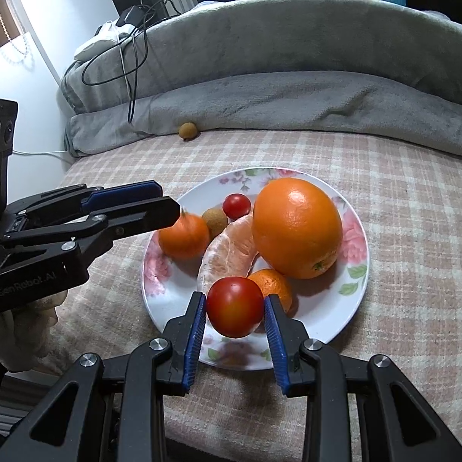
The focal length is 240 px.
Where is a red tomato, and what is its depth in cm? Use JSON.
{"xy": [235, 301], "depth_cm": 11.2}
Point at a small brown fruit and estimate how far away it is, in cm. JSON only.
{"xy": [187, 131], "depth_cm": 33.6}
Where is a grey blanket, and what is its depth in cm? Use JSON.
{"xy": [322, 100], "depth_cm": 25.9}
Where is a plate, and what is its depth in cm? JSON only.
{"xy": [326, 301], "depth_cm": 14.7}
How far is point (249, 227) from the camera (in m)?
0.192
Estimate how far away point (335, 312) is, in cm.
13.5
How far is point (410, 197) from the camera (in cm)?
19.5
